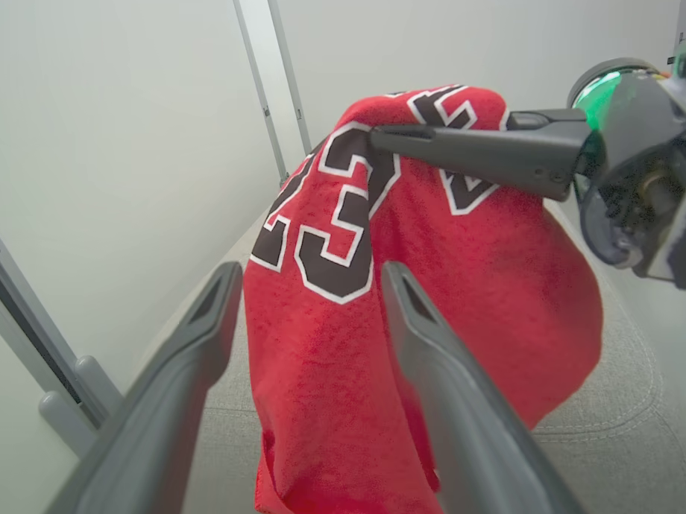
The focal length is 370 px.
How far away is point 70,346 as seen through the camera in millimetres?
590

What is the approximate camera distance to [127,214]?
72.6 cm

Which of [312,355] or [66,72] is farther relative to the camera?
[66,72]

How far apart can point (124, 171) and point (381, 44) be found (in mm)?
926

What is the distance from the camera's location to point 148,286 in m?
0.77

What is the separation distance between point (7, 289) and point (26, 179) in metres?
0.18

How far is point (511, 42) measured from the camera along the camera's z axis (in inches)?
43.99

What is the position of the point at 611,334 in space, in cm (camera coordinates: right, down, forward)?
(22.1, 6.4, 30.6)

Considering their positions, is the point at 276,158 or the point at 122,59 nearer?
the point at 122,59

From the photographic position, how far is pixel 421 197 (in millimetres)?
164

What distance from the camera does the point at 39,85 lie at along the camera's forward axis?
0.55 m

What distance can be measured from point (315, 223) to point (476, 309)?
0.08 meters

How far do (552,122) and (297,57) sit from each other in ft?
4.39

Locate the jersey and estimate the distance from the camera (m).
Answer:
[367, 340], 0.150 m

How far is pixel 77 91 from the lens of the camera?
0.62 m

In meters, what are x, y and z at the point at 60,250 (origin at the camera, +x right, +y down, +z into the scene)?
(-0.481, -0.010, 0.582)

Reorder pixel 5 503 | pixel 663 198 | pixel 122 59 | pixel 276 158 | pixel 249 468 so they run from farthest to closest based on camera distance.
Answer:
pixel 276 158, pixel 122 59, pixel 5 503, pixel 249 468, pixel 663 198

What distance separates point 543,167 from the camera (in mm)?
136
